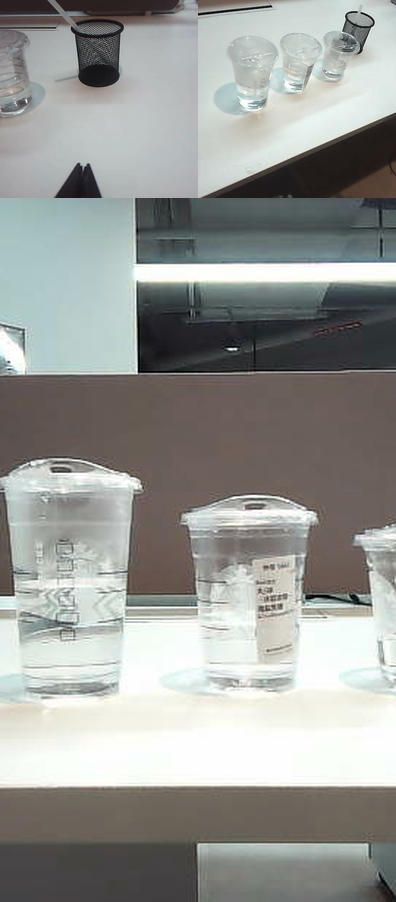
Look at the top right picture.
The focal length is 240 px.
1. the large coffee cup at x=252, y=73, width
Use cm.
7.8 cm
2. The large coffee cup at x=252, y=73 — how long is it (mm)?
158 mm
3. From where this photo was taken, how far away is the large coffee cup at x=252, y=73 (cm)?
47.0 cm
